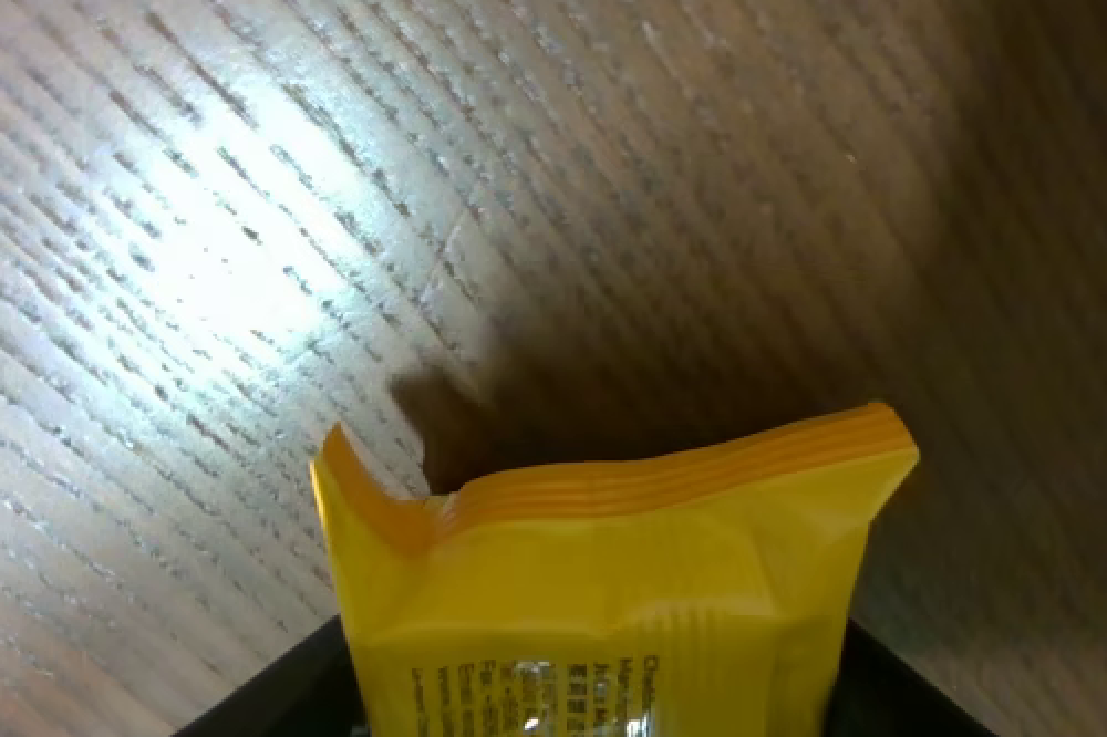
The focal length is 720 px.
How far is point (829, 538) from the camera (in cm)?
7.0
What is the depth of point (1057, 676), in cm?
9.8
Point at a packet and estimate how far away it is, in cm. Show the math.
Position in the image: (607, 598)
Edge pixels: (340, 609), (854, 588)
Span in pixels = √((854 − 340)² + (609 − 588)²) = 514 px
Actual span ≈ 4.9 cm
Depth = focal length × actual span ÷ span in pixels = 720 × 4.9 ÷ 514 = 6.9 cm
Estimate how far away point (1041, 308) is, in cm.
7.7
